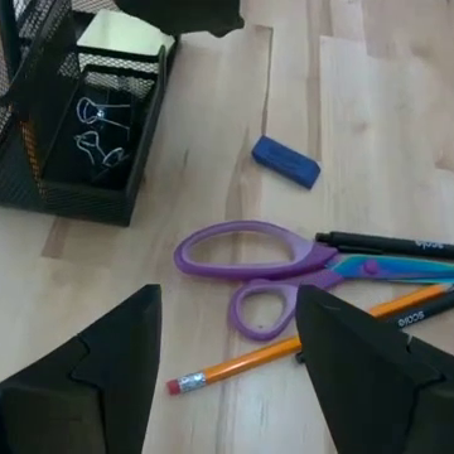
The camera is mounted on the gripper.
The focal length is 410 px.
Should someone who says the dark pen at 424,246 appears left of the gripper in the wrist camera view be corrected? Yes
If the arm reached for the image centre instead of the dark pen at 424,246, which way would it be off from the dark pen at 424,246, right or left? Left
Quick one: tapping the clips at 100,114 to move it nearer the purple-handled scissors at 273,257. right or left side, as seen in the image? Left
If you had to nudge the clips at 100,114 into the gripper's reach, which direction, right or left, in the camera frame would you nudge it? Right
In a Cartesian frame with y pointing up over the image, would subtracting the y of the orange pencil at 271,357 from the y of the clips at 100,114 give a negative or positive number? Positive
